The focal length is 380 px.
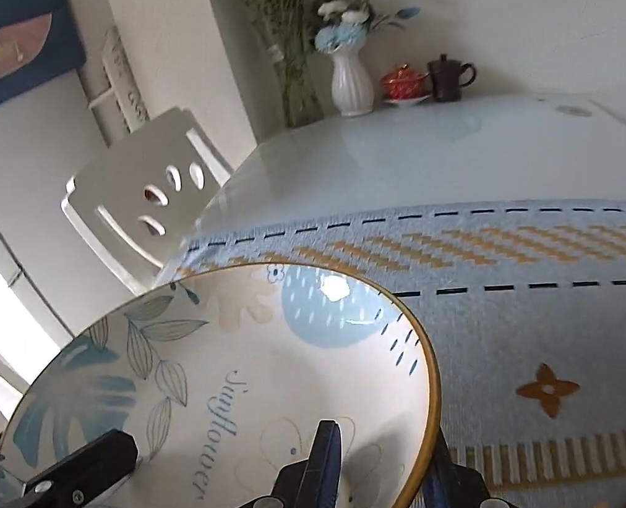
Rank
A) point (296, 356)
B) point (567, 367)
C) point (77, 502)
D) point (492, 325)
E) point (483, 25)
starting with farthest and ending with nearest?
point (483, 25)
point (492, 325)
point (567, 367)
point (296, 356)
point (77, 502)

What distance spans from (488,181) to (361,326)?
1.165 ft

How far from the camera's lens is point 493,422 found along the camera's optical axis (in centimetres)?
19.2

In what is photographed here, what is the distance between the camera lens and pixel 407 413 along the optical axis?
113 mm

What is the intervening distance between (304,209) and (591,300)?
13.43 inches

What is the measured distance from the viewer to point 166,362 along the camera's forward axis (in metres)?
0.191

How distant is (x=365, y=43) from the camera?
0.775 metres

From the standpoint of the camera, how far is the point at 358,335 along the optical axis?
0.515ft

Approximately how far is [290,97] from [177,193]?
36.5 cm

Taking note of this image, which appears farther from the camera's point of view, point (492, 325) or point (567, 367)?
point (492, 325)

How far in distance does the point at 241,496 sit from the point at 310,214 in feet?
1.205

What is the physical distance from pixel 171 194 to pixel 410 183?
38.9 cm

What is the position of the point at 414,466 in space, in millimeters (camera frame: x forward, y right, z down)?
(83, 25, 53)

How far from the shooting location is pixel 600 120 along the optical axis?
0.571m

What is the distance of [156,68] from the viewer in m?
0.728

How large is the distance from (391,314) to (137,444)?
132 mm

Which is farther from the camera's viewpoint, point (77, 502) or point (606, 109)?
point (606, 109)

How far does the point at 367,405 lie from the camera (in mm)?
135

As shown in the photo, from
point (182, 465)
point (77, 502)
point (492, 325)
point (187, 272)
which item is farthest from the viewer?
point (187, 272)

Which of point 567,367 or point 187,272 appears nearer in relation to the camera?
point 567,367

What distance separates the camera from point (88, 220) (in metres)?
0.452

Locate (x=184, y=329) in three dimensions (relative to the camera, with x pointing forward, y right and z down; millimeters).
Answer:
(204, -73, 39)

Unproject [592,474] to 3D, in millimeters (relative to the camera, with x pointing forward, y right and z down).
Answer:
(142, 153, 115)
